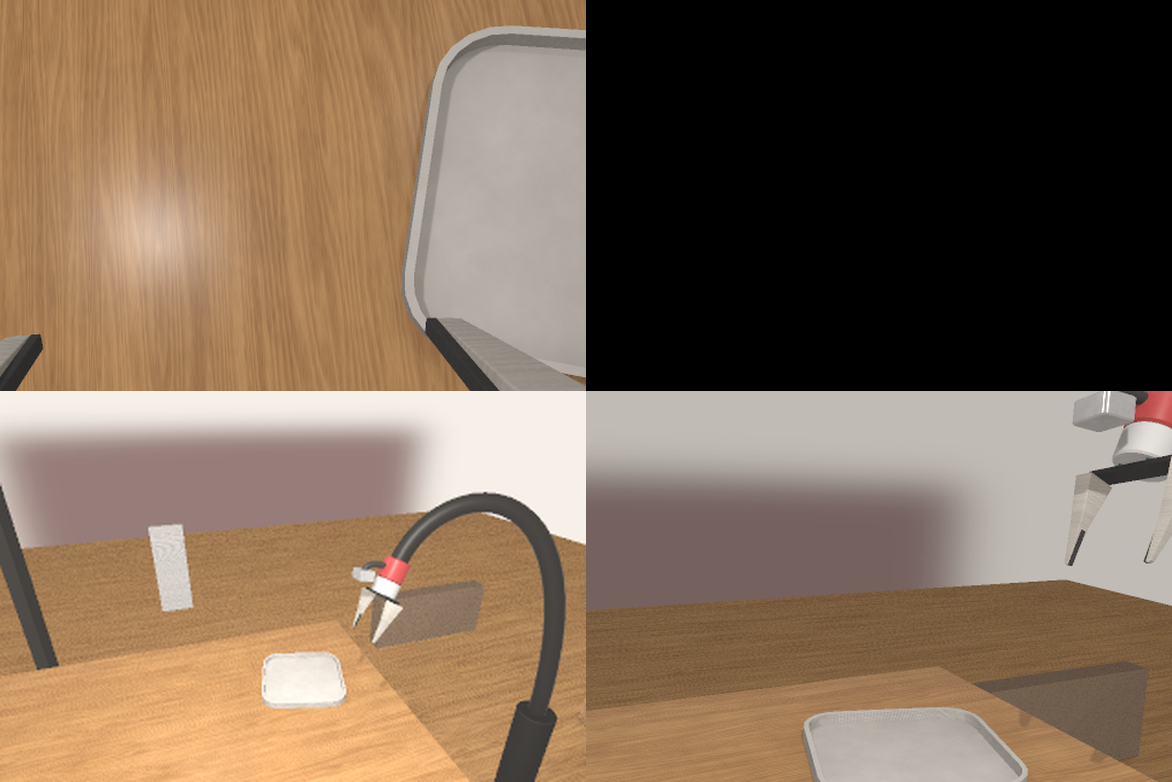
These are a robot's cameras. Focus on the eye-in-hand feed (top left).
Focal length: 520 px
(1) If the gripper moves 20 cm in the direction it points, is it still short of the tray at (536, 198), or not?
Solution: yep
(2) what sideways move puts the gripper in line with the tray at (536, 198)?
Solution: 21.7 cm to the right
